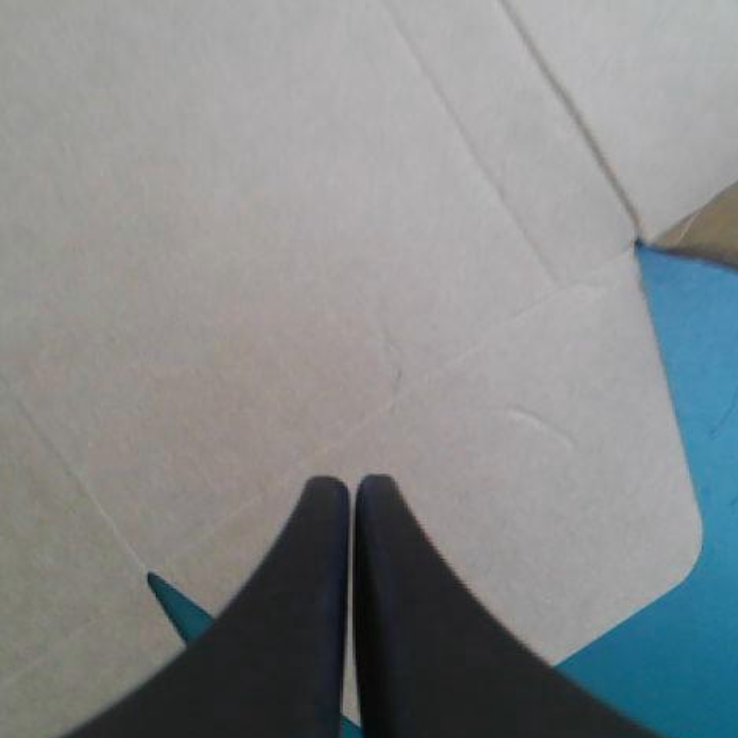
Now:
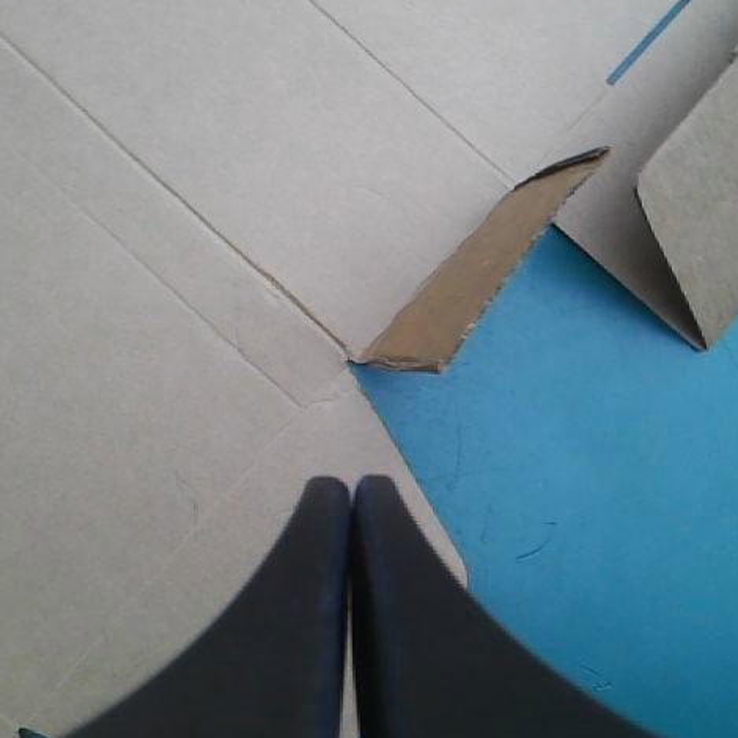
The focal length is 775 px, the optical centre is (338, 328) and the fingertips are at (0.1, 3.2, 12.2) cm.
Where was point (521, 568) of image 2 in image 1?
out of view
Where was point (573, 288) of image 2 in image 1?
out of view
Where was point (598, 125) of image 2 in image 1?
out of view
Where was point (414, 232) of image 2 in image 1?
out of view
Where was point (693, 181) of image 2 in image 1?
out of view
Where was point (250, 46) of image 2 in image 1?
out of view
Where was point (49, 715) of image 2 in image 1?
[184, 566]
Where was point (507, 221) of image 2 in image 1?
out of view
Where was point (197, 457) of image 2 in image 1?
[415, 315]
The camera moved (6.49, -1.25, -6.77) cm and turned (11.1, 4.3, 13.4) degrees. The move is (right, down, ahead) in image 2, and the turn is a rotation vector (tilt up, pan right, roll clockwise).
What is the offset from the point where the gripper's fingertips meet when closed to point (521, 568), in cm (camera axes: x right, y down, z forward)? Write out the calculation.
Match in image 1: out of view, so can't triangulate
Depth ≈ 31.0 cm
Right of the camera = (x − centre x) × depth ÷ focal length = (521 − 338) × 31.0 ÷ 775 = 7.3 cm
Down from the camera = (y − centre y) × depth ÷ focal length = (568 − 328) × 31.0 ÷ 775 = 9.6 cm
Offset = (right, down, depth) − fingertips = (7.3, 9.6, 31.0) − (0.1, 3.2, 12.2) = (7.2, 6.4, 18.8) cm
Is that point where the fingertips would close? no
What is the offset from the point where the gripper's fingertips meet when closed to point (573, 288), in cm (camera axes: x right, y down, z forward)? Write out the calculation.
Match in image 1: out of view, so can't triangulate
Depth ≈ 32.2 cm
Right of the camera = (x − centre x) × depth ÷ focal length = (573 − 338) × 32.2 ÷ 775 = 9.8 cm
Down from the camera = (y − centre y) × depth ÷ focal length = (288 − 328) × 32.2 ÷ 775 = -1.7 cm
Offset = (right, down, depth) − fingertips = (9.8, -1.7, 32.2) − (0.1, 3.2, 12.2) = (9.7, -4.9, 20.0) cm
Is that point where the fingertips would close? no
